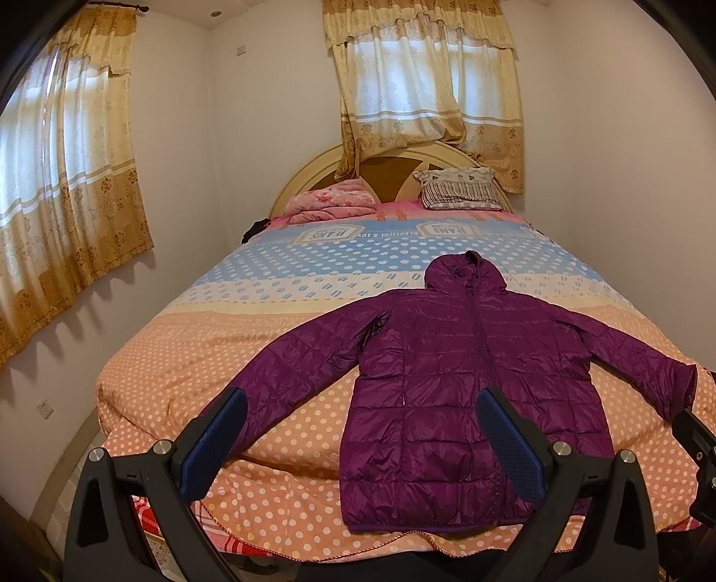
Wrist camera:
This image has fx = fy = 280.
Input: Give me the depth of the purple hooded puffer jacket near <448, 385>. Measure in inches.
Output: 15.5 inches
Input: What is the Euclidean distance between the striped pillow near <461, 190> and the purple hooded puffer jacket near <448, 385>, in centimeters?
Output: 162.5 centimeters
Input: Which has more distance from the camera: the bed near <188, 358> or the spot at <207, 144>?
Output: The spot at <207, 144>
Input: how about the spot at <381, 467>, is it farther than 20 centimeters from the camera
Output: Yep
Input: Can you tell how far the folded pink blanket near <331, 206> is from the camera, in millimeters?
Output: 1586 millimeters
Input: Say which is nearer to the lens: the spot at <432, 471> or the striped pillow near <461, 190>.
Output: The spot at <432, 471>
